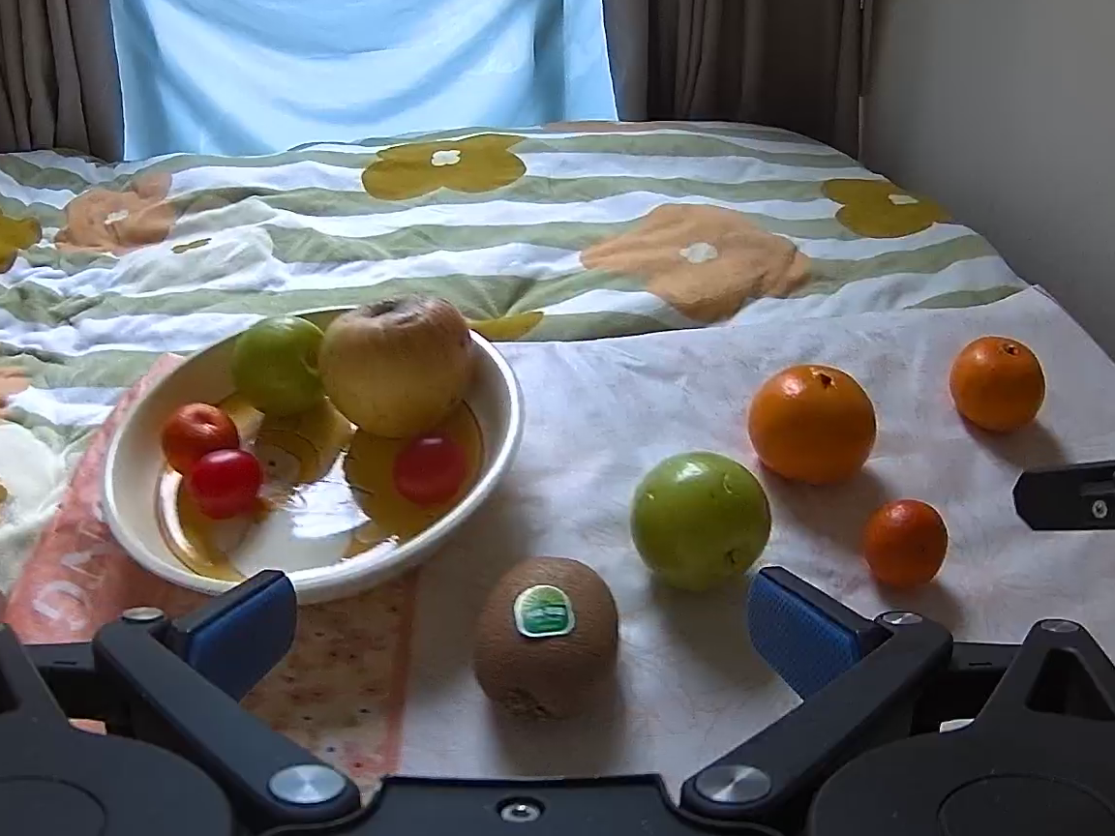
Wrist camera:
**How much distance separates the camera from the brown kiwi? In millimetres, please. Just the number.**
218

**narrower than 22 millimeters, the brown kiwi? (Y/N)**
N.

